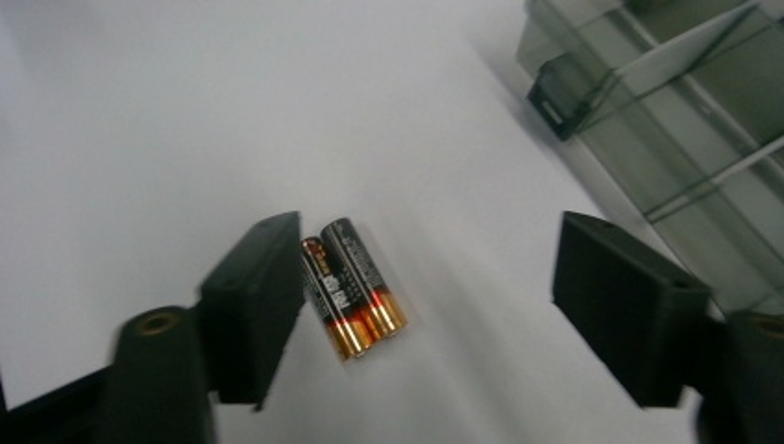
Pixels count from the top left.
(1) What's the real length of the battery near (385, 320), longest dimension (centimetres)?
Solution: 4.9 centimeters.
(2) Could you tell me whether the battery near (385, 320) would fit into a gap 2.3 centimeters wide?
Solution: Yes.
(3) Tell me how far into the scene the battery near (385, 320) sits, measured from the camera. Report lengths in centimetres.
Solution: 15.0 centimeters.
